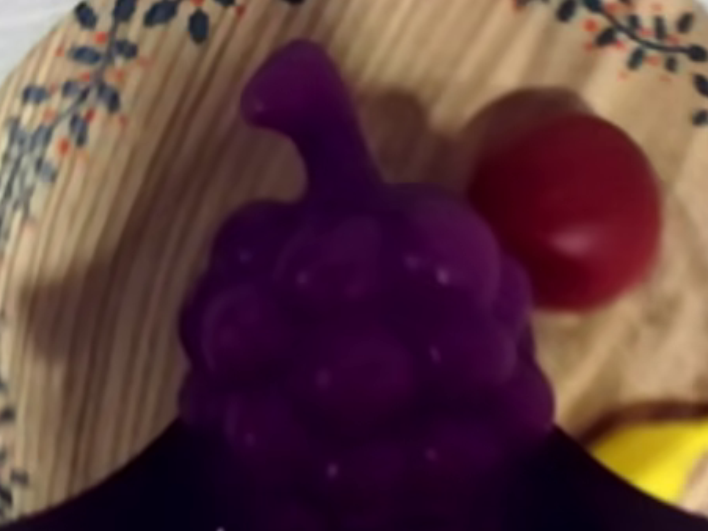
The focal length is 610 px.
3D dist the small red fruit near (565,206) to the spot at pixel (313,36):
2.8 inches
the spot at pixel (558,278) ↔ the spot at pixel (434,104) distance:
2.0 inches
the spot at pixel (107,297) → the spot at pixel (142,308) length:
0.4 inches
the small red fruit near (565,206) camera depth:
5.2 inches
